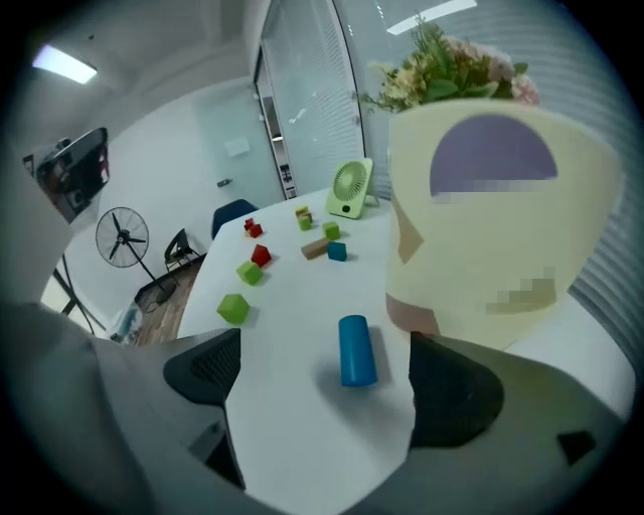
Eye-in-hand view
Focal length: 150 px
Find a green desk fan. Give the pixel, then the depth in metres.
(350, 189), 0.39 metres
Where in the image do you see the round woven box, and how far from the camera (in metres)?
round woven box not found
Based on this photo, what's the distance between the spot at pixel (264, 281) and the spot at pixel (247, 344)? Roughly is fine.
roughly 0.11 metres
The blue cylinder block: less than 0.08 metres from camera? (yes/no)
no
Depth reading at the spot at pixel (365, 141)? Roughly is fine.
roughly 0.45 metres
